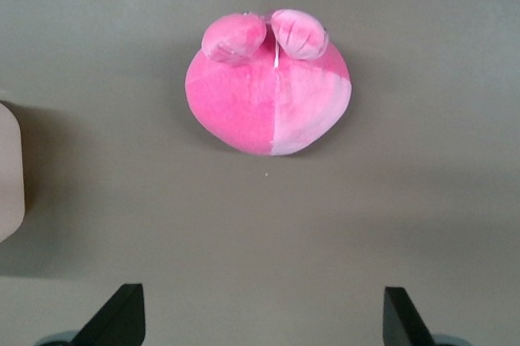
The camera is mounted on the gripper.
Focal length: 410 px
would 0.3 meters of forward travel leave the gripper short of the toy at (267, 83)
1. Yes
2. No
2.
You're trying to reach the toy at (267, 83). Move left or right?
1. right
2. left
2.
